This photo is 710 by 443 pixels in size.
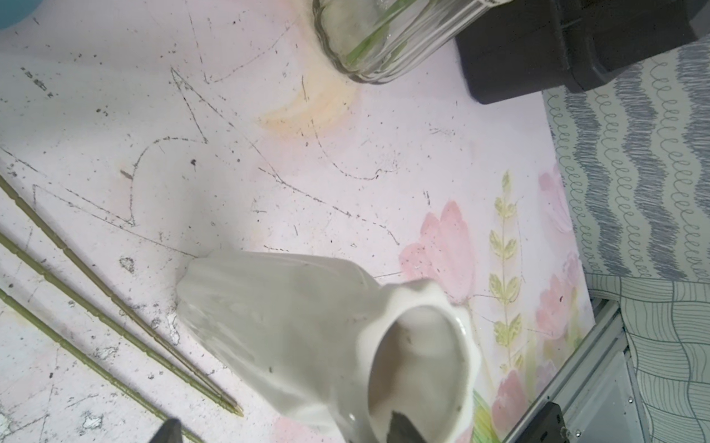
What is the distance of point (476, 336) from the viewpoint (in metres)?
0.428

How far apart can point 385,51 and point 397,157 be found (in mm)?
101

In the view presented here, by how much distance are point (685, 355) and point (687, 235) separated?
0.563 feet

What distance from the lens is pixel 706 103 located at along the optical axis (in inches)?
19.39

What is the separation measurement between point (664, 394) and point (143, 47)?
2.639 feet

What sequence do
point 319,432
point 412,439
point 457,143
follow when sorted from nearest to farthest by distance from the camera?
1. point 412,439
2. point 319,432
3. point 457,143

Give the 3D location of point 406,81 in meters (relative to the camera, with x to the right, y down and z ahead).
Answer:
(0.045, -0.125, 0.375)

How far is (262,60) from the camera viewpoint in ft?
0.907

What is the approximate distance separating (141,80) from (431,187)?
10.84 inches

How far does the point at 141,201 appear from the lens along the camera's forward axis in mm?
217

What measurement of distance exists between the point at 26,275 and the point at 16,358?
43 millimetres

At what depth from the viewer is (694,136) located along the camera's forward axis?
1.674 feet

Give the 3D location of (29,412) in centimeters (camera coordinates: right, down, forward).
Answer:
(-17.9, 9.9, 17.5)

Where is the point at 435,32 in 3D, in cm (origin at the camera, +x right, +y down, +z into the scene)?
(5.1, -11.9, 26.8)

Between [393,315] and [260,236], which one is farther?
[260,236]

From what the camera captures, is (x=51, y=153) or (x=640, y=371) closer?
(x=51, y=153)

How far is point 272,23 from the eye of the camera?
0.283 metres

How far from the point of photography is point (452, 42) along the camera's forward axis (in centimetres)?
42.0

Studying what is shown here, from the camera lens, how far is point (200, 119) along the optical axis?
0.800 ft

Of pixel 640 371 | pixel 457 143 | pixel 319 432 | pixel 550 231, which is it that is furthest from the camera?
pixel 640 371

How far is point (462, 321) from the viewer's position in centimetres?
12.0

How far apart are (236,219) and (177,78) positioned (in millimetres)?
98

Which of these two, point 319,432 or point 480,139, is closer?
point 319,432
